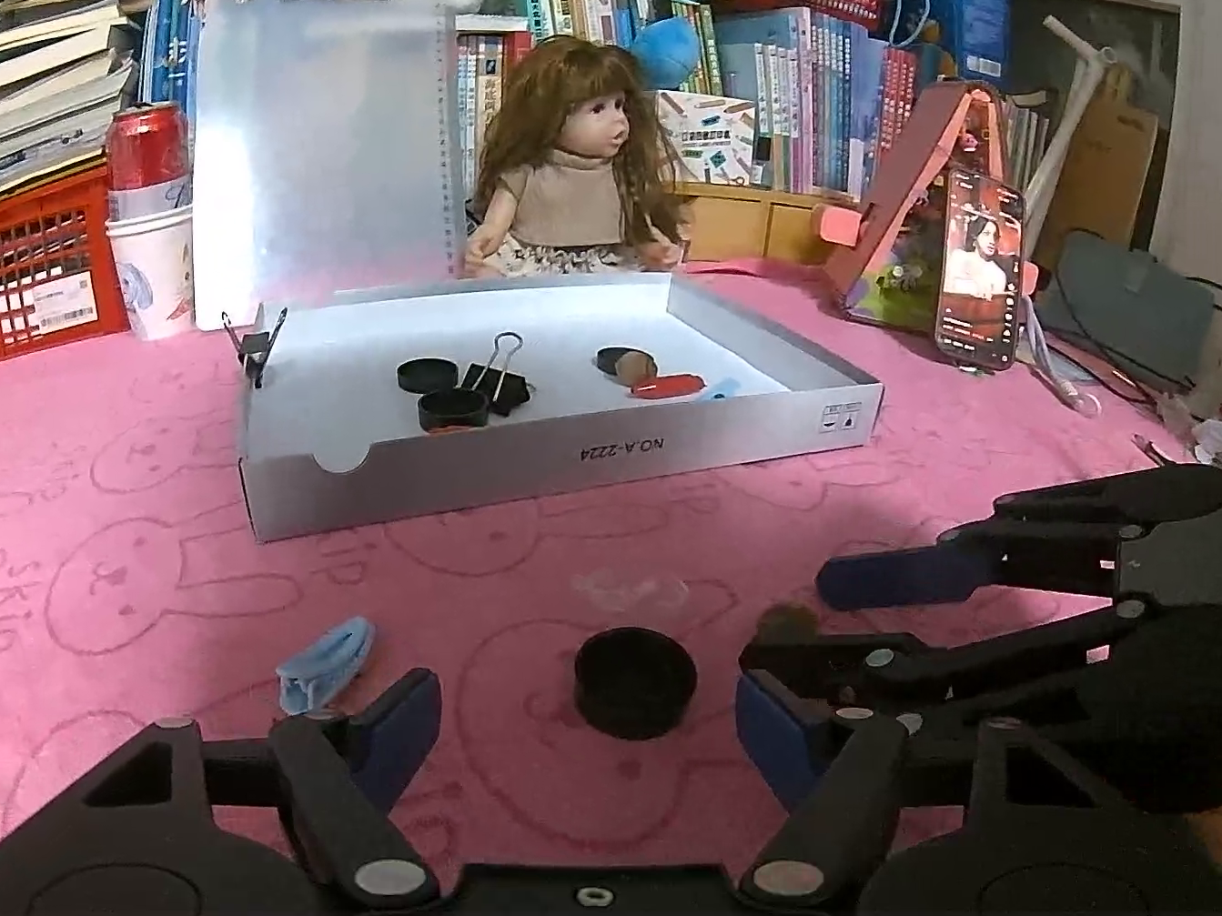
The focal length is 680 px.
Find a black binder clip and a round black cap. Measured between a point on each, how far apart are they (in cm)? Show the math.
Black binder clip: pixel (251, 347), depth ≈ 30.5 cm
Round black cap: pixel (635, 676), depth ≈ 18.3 cm
Difference across the image ≈ 22.5 cm
Depth difference = 30.5 − 18.3 = 12.2 cm
Straight-line distance = √(difference across the image² + depth difference²) = √(22.5² + 12.2²) = 25.6 cm
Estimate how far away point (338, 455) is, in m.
0.230
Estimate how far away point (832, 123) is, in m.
0.670
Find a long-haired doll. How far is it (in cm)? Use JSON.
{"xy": [575, 184], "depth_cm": 51.0}
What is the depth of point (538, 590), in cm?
22.4
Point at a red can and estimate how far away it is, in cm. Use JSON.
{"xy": [145, 138], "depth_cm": 34.0}
